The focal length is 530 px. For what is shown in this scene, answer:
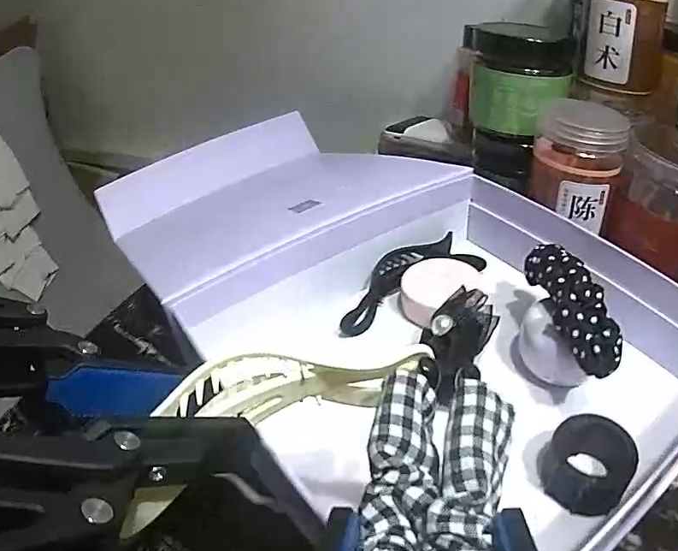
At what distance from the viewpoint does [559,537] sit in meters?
0.196

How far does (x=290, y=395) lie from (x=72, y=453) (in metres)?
0.073

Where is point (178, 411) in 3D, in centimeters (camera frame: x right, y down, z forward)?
(-5.2, 4.1, 15.7)

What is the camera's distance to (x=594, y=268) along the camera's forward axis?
29.5 cm

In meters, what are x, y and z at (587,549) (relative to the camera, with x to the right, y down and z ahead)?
(0.081, 0.089, 0.142)

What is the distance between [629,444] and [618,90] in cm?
24.4

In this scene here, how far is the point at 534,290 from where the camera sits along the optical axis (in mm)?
334

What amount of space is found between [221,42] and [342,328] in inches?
20.76

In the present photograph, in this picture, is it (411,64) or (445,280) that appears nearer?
(445,280)

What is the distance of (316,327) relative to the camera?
1.073 feet

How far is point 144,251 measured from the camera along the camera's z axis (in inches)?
14.64

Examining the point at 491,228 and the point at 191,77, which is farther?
the point at 191,77

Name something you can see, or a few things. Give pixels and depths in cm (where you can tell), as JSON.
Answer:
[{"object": "black-and-white checked scrunchie", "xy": [429, 521], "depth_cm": 10.4}, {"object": "black ring-shaped band", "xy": [592, 461]}]

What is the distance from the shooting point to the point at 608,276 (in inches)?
11.35

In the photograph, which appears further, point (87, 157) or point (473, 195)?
point (87, 157)

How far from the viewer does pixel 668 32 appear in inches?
11.74

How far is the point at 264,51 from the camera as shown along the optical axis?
630mm

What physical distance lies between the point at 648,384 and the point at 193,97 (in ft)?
2.354
